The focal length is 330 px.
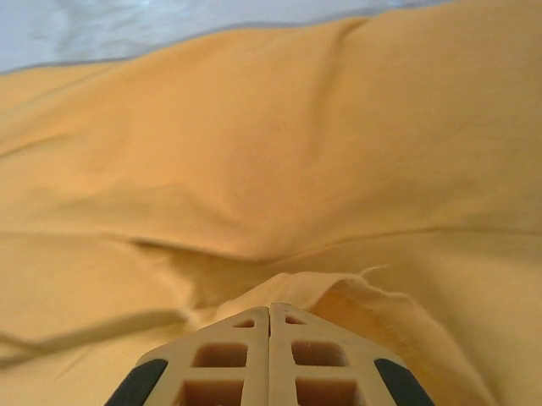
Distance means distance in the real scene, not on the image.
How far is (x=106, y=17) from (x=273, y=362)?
22.3 cm

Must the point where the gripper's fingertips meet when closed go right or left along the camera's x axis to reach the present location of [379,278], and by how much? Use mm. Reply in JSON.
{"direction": "right", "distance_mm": 51}

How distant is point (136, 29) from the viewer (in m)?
0.197

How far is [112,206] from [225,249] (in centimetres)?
7.4

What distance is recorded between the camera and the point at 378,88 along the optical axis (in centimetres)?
15.8

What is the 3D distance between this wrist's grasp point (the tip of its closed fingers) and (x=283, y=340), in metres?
0.023

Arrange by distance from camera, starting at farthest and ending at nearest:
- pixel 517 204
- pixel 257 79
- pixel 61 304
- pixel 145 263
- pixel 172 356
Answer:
1. pixel 61 304
2. pixel 145 263
3. pixel 257 79
4. pixel 517 204
5. pixel 172 356

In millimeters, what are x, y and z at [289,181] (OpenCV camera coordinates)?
(10, -10, 162)

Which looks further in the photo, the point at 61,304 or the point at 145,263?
the point at 61,304

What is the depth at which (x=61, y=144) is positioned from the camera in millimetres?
204

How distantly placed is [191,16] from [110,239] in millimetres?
138

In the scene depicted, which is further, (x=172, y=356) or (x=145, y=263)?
(x=145, y=263)

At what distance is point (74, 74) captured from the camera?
0.684 ft

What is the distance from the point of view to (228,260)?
179 millimetres

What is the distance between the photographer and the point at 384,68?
15.7 cm

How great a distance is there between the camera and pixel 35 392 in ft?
0.662

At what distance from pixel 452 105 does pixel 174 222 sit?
14.8 centimetres

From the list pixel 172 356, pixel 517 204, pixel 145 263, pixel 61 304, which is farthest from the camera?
pixel 61 304

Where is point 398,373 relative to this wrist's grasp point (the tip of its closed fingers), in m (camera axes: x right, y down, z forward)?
(0.022, -0.003, -0.035)

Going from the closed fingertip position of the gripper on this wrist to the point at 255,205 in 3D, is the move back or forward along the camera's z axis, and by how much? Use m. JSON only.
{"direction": "forward", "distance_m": 0.074}

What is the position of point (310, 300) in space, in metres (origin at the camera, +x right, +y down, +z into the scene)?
(0.018, 0.043, 0.144)

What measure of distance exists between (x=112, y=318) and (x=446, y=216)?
0.197 metres

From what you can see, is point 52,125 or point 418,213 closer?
point 418,213

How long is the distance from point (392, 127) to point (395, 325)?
91 millimetres

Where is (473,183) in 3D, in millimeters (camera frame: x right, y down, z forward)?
(91, -8, 147)

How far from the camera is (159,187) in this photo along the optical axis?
184 millimetres

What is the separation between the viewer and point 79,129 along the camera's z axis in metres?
0.200
